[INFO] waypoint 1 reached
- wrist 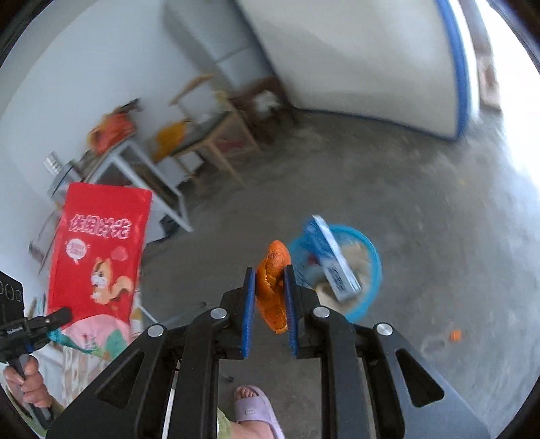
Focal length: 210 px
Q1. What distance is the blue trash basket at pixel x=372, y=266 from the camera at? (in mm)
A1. about 365mm

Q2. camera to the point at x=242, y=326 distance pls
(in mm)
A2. about 72mm

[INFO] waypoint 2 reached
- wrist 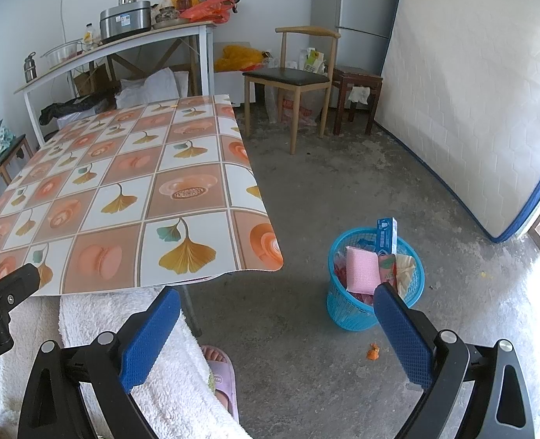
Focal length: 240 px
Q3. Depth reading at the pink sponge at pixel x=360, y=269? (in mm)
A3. about 463mm

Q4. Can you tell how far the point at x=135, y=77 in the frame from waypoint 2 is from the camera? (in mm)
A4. about 1414mm

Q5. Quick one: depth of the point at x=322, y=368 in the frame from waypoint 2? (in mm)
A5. about 511mm

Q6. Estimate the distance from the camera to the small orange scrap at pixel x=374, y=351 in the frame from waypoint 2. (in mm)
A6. about 522mm

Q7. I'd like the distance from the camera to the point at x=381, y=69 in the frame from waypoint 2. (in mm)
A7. about 1569mm

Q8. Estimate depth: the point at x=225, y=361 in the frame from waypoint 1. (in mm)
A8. about 578mm

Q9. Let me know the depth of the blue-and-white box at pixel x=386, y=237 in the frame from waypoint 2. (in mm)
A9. about 521mm

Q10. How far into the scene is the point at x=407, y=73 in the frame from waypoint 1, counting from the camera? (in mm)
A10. about 592mm

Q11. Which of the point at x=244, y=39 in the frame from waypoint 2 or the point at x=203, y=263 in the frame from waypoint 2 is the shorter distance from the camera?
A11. the point at x=203, y=263 in the frame from waypoint 2

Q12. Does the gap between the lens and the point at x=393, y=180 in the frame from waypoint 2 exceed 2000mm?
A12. no

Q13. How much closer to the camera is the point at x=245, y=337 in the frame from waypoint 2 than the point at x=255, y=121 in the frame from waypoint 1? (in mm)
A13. 709mm

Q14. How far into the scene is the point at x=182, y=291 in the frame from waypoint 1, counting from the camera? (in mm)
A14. about 928mm

